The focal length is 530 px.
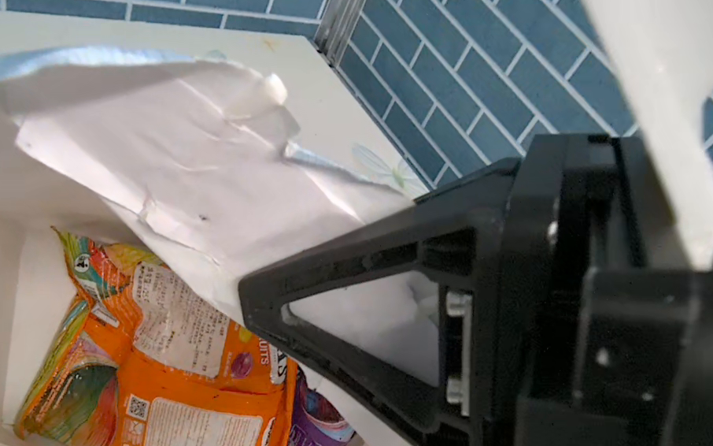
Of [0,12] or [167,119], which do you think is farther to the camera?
[0,12]

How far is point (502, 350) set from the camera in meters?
0.101

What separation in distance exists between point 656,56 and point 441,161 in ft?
2.282

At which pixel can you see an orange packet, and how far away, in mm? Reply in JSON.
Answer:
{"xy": [186, 412], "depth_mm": 283}

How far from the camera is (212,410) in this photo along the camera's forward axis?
28.4cm

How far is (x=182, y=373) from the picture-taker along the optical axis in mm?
282

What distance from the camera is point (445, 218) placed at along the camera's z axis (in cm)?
10.9

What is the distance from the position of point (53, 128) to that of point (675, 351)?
0.124 metres

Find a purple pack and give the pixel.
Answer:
[318,433]

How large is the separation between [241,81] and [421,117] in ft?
2.245

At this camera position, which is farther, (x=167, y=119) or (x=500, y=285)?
(x=167, y=119)

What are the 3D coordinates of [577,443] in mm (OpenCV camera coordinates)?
(34, 32, 78)

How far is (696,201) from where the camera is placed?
0.081 metres

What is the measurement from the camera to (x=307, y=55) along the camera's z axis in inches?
29.87

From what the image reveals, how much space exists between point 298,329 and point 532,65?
0.601m

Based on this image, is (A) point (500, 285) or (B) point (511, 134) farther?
(B) point (511, 134)

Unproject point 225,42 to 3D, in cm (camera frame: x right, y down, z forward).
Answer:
(-15.6, -19.2, 67.7)

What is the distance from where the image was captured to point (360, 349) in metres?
0.139

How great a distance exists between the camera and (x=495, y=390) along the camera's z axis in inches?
4.09
